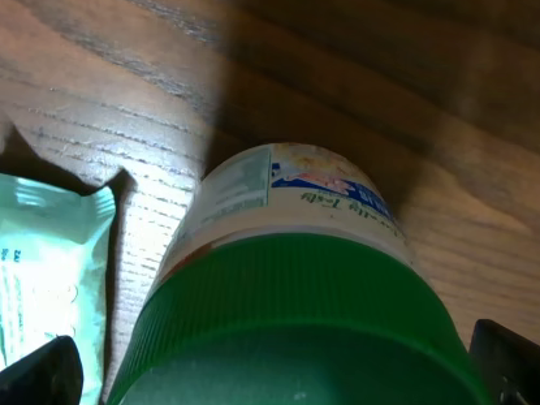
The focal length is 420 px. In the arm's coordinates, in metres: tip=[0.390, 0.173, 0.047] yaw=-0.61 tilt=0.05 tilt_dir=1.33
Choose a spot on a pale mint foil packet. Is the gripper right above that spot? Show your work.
Pale mint foil packet: pixel (12, 233)
Going straight down, the gripper lands at: (267, 249)
Offset right in the picture ≈ -0.076 m
Offset up in the picture ≈ 0.016 m
Picture right, in the arm's axes = (cos(yaw), sin(yaw)) = (cos(-0.61), sin(-0.61)) = (0.820, -0.573)
Picture up, in the arm's axes = (-sin(yaw), cos(yaw)) = (0.573, 0.820)
Move = offset right * picture right + offset up * picture up = -0.076 * (0.820, -0.573) + 0.016 * (0.573, 0.820) = (-0.053, 0.057) m
New position = tip + move = (0.390, 0.173) + (-0.053, 0.057) = (0.337, 0.230) m
Length of the move = sqrt((-0.053)^2 + 0.057^2) = 0.078 m
Lined up (within 0.02 m)? 0.078 >= 0.02, so no
